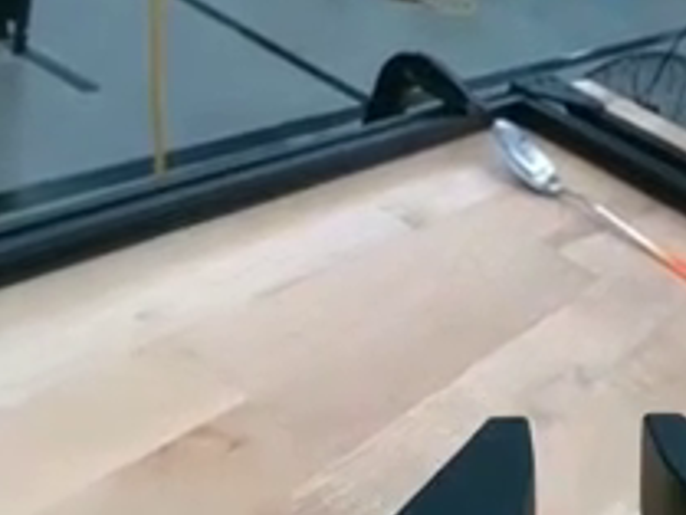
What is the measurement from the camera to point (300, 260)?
57.4 centimetres

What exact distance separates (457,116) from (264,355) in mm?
339

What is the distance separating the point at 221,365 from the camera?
18.95 inches

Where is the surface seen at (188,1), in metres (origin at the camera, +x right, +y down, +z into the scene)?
(-0.516, -0.878, 3.749)

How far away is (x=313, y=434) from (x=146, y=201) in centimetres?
16.9

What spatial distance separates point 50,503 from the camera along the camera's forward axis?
39.1cm

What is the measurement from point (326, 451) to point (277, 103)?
2.819m

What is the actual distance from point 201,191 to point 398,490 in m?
0.219

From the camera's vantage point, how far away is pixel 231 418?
45.3 centimetres

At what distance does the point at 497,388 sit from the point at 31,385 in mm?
215

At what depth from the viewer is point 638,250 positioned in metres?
0.698

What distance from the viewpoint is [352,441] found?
45.9 cm

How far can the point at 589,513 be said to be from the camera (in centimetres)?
45.6

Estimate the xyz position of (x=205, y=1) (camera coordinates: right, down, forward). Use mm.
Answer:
(-466, -889, 3789)

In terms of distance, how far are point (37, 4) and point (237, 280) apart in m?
3.053

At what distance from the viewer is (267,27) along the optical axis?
372.6cm

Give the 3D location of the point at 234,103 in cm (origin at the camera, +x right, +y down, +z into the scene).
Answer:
(-30.1, -44.4, 313.5)

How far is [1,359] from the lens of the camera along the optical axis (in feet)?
1.476
